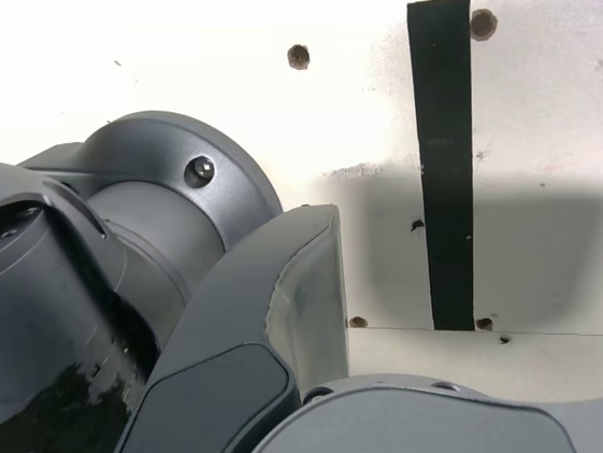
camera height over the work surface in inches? around 6.3 inches
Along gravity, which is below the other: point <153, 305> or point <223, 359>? point <153, 305>
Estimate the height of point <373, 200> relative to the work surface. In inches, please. around 0.0 inches
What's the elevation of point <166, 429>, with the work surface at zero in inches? around 5.2 inches
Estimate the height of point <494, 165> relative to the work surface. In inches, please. around 0.0 inches
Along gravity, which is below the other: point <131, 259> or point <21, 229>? point <131, 259>
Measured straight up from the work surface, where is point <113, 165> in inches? around 0.9 inches
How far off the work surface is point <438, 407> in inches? around 4.9 inches
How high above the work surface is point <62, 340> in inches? around 4.0 inches
